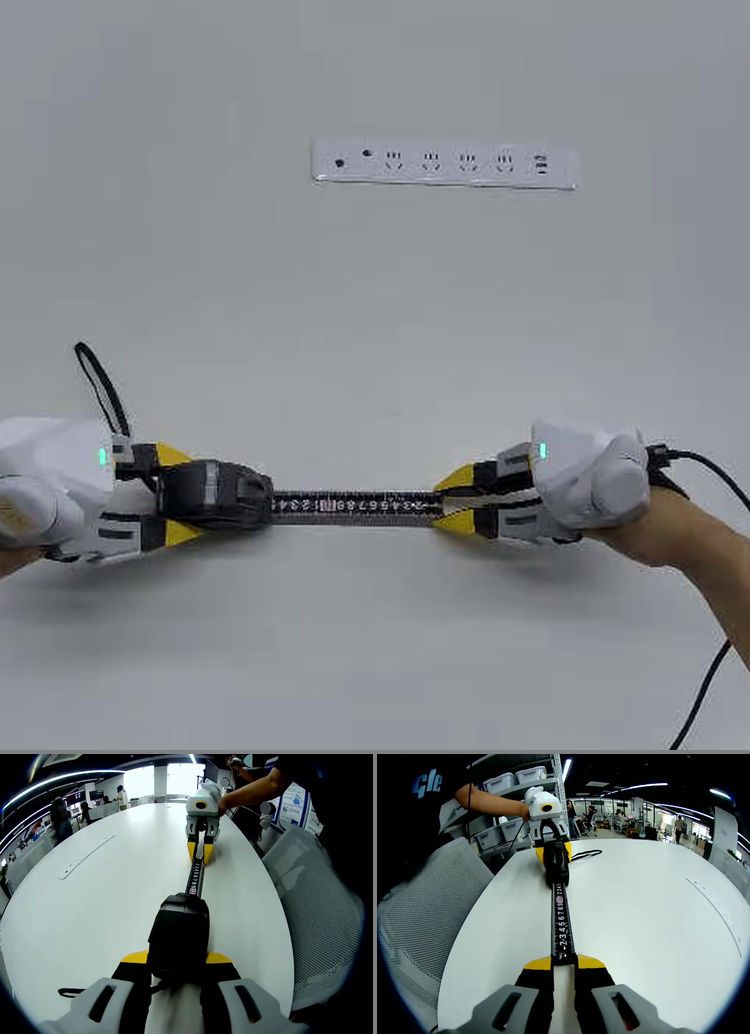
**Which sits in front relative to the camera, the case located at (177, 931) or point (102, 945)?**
the case located at (177, 931)

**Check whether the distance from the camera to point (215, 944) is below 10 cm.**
no

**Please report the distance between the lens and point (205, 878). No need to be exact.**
about 25 cm

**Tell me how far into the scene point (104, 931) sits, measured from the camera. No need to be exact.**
about 16 cm

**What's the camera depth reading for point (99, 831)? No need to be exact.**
about 51 cm

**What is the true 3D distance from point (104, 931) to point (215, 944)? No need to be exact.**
about 17 cm

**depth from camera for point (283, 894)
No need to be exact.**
about 29 cm

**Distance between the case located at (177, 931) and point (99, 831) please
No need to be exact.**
about 74 cm

